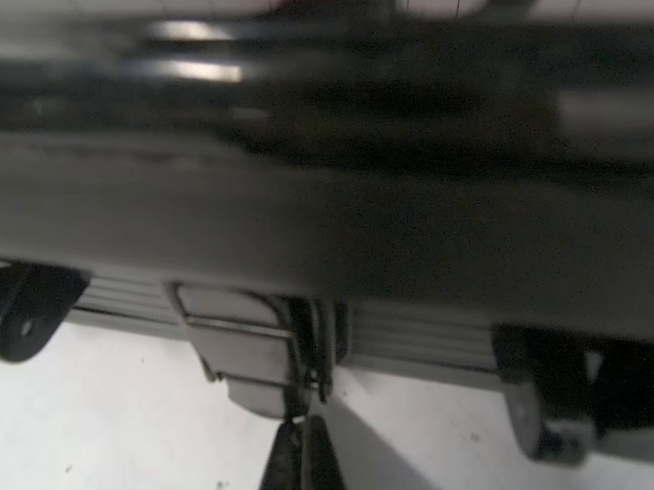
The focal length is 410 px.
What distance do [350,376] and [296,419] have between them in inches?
0.83

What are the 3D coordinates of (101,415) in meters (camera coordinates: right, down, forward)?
(-0.060, 0.042, 0.110)

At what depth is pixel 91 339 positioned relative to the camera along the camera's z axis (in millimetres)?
121

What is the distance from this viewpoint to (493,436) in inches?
4.12

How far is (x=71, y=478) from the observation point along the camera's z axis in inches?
4.07

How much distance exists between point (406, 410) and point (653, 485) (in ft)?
0.176

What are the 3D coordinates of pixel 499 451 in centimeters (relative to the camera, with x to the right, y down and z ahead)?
(4.0, 4.5, 10.3)

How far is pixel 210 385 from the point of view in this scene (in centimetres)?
11.2

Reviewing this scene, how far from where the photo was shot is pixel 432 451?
10.3 centimetres

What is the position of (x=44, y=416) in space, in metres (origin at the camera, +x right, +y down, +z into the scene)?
(-0.077, 0.043, 0.111)

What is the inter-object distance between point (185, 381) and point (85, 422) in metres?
0.027

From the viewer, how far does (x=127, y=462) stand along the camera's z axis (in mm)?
103

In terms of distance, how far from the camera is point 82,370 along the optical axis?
4.58 inches

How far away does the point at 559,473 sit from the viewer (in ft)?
0.329

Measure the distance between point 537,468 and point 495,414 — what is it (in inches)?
0.50

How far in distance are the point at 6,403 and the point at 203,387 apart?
0.187 feet

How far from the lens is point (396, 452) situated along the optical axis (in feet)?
0.337

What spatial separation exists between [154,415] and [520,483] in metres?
0.089
